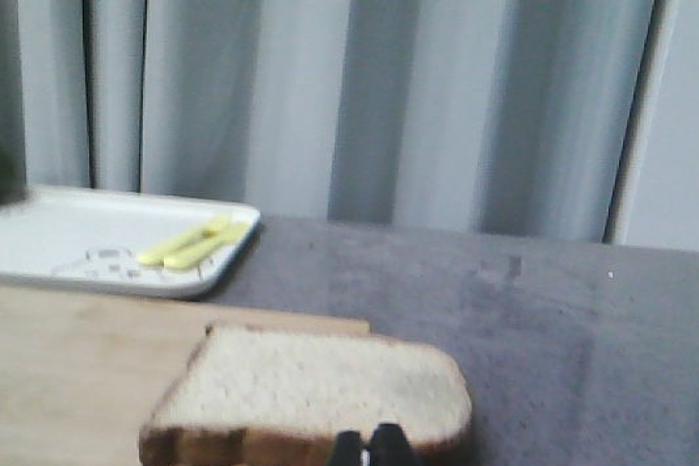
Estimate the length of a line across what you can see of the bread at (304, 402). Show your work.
Actual span: about 13.4 cm
Opposite edges: (165, 394), (470, 412)
Apparent span = sqrt((470 - 165)^2 + (412 - 394)^2) = 306 px
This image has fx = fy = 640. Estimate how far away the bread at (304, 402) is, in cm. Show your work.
Depth = focal length * actual span / apparent span = 640 * 13.4 / 306 = 28.0 cm
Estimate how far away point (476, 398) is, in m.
0.37
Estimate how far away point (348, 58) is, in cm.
70.5
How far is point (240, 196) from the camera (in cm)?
80.4
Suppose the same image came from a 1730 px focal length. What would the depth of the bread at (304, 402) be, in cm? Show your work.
Depth = focal length * actual span / apparent span = 1730 * 13.4 / 306 = 75.8 cm
